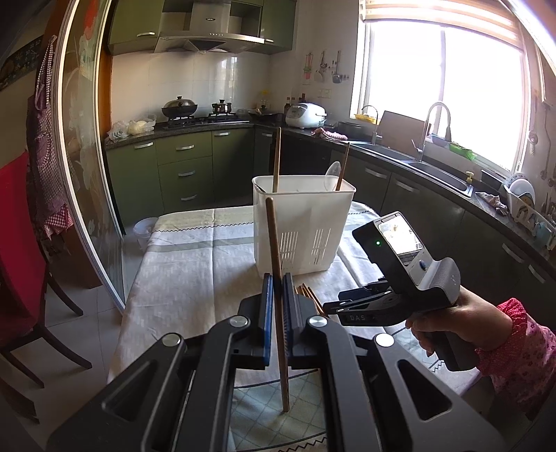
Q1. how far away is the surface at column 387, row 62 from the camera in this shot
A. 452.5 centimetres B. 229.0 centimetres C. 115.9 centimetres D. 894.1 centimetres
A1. C

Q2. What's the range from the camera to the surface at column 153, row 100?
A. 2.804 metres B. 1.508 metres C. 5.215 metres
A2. B

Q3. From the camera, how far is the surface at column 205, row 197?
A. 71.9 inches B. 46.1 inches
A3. A

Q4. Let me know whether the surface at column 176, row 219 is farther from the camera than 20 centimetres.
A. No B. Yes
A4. B

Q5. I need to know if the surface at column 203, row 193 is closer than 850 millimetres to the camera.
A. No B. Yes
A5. A

